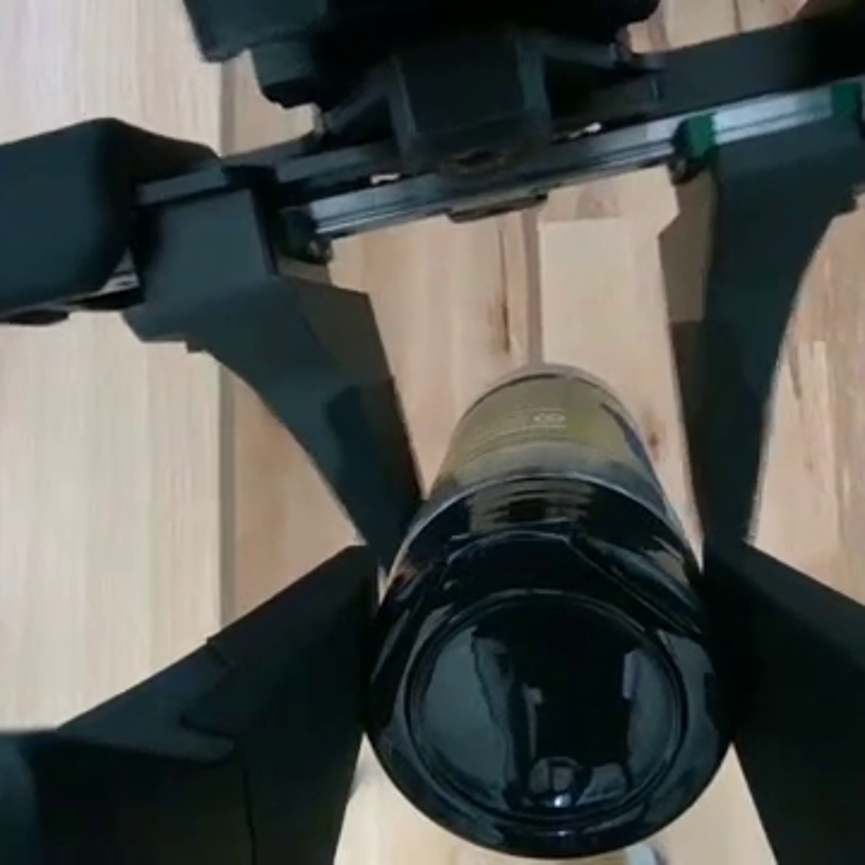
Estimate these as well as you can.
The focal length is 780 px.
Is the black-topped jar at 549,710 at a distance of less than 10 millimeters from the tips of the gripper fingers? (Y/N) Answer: N
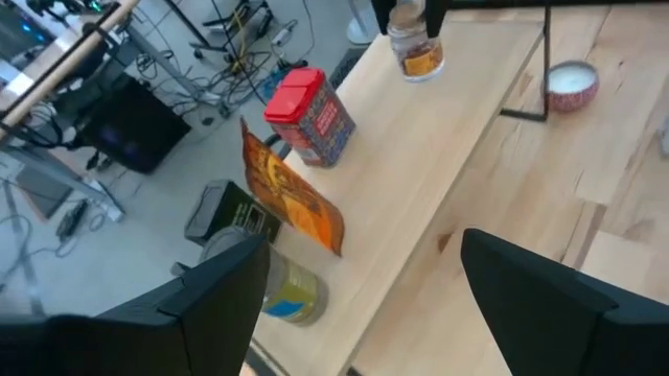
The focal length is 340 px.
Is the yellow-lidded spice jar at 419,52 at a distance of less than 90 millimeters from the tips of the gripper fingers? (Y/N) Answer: N
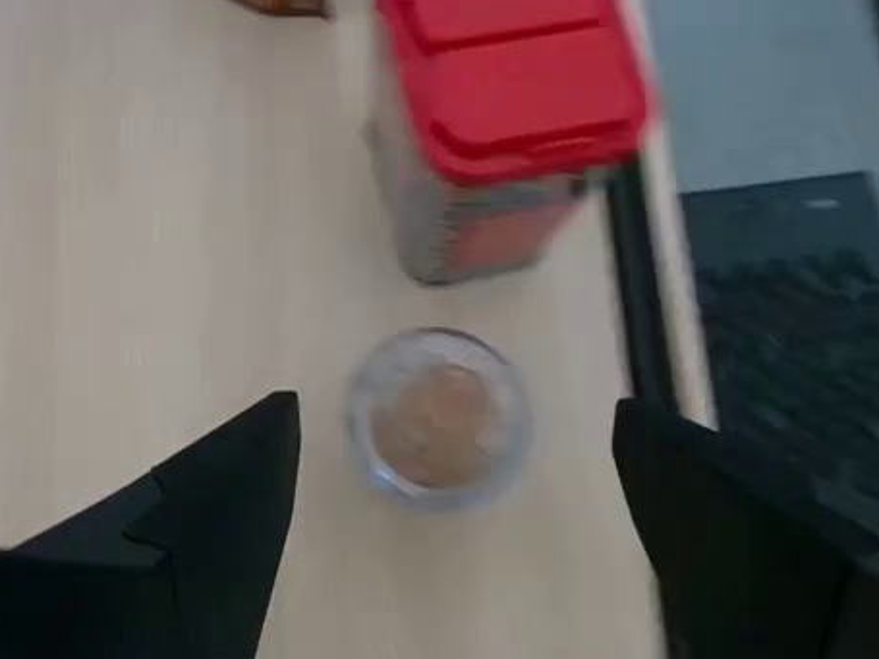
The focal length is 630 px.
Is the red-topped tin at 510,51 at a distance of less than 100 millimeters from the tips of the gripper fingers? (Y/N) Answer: Y
